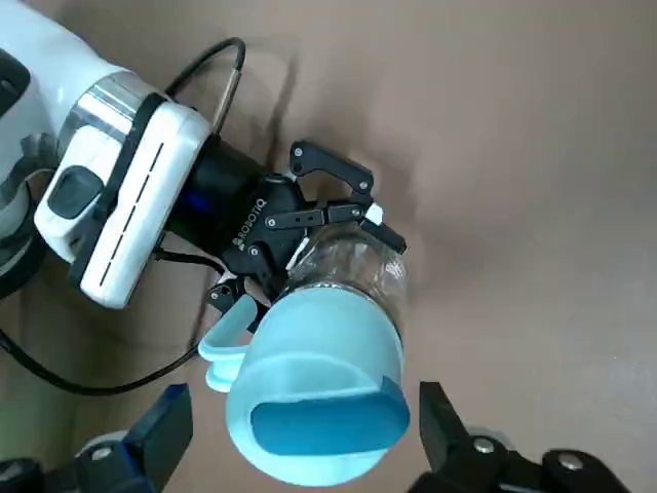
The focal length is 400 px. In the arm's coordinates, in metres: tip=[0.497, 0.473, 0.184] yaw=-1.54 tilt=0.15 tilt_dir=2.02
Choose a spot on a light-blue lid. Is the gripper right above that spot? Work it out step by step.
Light-blue lid: at (313, 395)
Going straight down, the gripper lands at: (308, 387)
Gap right in the picture ≈ 0.007 m
Gap up in the picture ≈ 0.013 m, after correcting for the viewing angle (in raw pixels, the point is below the landing spot)
Picture right, in the arm's axes = (cos(yaw), sin(yaw)) = (cos(-1.54), sin(-1.54)) = (0.031, -1.000)
Picture up, in the arm's axes = (-sin(yaw), cos(yaw)) = (1.000, 0.031)
Move = gap right × picture right + gap up × picture up = 0.007 × (0.031, -1.000) + 0.013 × (1.000, 0.031) = (0.013, -0.007) m
Target = tip + move = (0.497, 0.473) + (0.013, -0.007) = (0.510, 0.466) m
Length of the move = √(0.013² + (-0.007)²) = 0.015 m
Lined up (within 0.02 m)? 0.015 < 0.02, so yes
